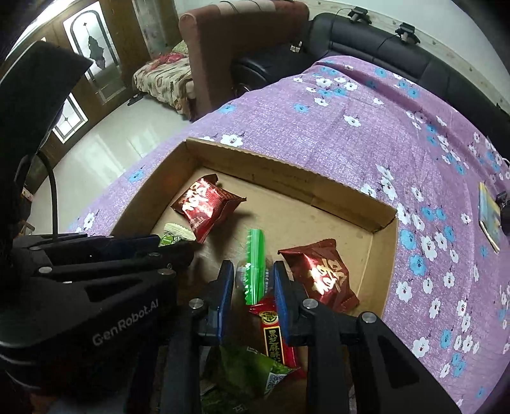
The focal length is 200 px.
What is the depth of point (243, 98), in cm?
25.0
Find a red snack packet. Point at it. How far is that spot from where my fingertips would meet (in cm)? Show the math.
Where the fingertips would meet: pixel (254, 269), depth ≈ 12.9 cm
Red snack packet: pixel (206, 204), depth ≈ 14.1 cm
Ahead = object depth − fingertip depth = 14.1 − 12.9 = 1.2 cm
Right of the fingertips ≈ -3.5 cm
Down from the fingertips ≈ -4.4 cm
Straight-line distance = √(ahead² + right² + down²) = √(1.2² + (-3.5)² + (-4.4)²) = 5.7 cm
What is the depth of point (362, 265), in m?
0.144
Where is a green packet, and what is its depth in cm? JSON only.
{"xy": [241, 371], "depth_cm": 9.0}
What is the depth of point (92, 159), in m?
1.502
